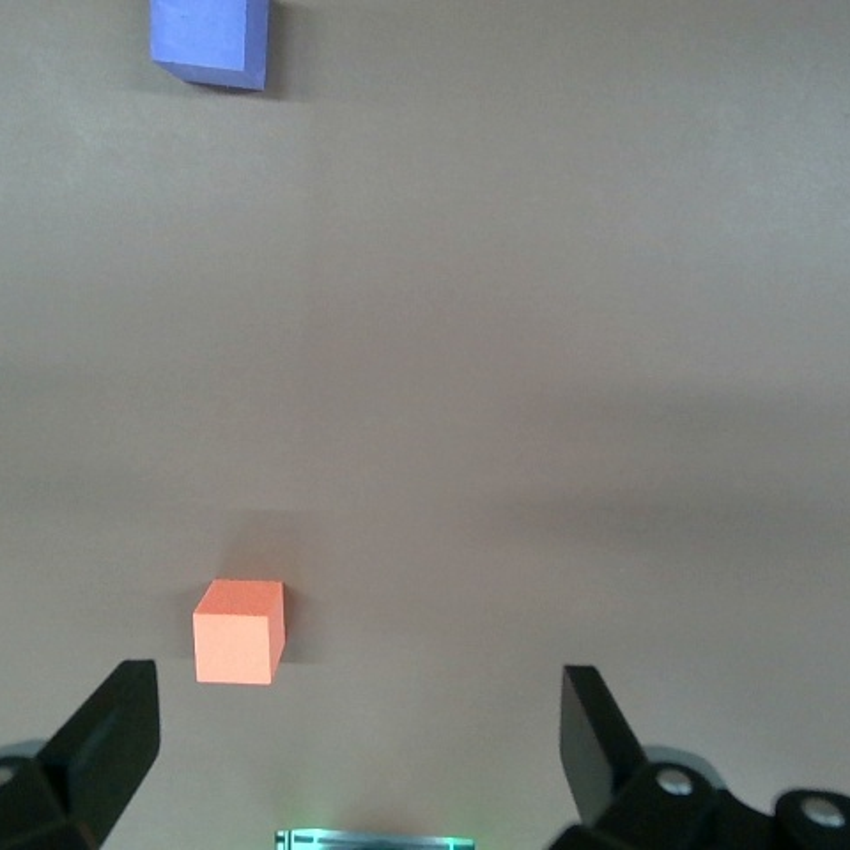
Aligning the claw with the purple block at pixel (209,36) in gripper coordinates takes 0.112 meters to the left and 0.272 meters up.
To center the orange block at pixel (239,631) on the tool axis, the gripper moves 0.122 meters to the left and 0.144 meters down.
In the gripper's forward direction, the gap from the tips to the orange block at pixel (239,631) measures 0.364 meters.
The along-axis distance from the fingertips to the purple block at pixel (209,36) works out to 0.295 meters.
